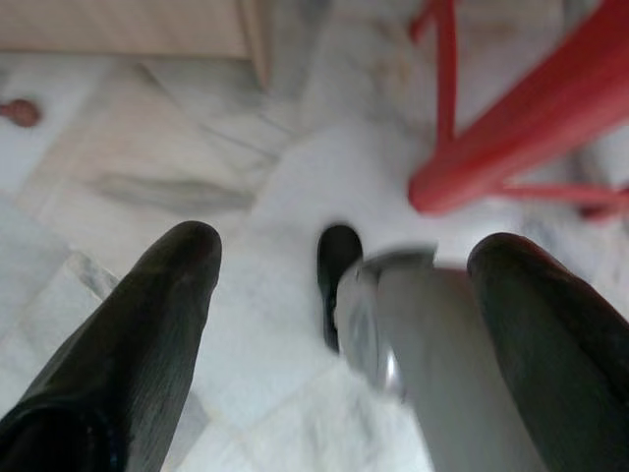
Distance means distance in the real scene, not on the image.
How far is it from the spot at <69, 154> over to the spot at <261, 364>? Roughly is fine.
0.45 m
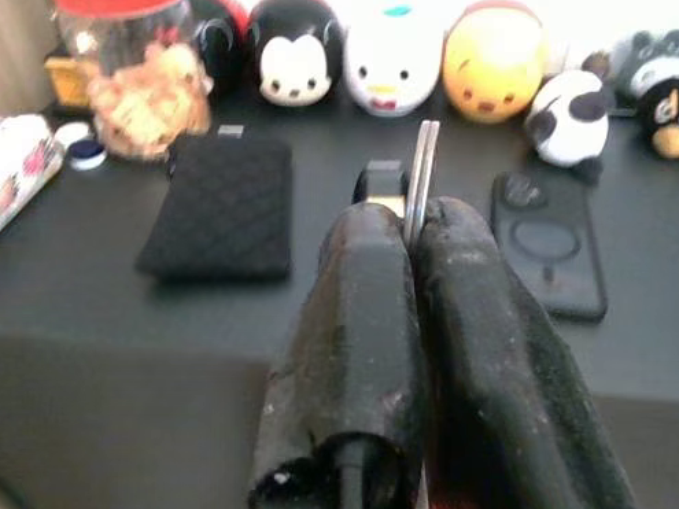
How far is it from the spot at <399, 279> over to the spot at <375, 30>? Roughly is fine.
0.52 m
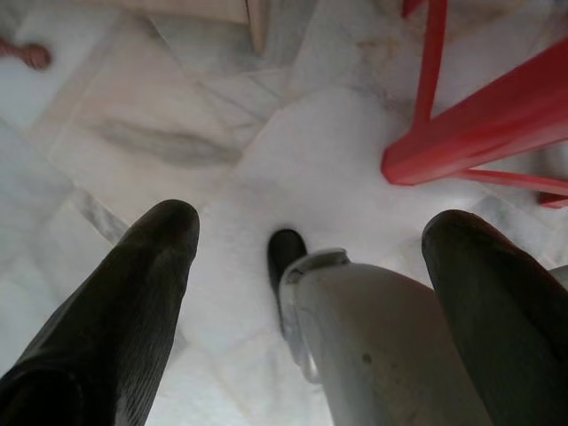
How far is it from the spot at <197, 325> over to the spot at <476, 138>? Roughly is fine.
0.51 m
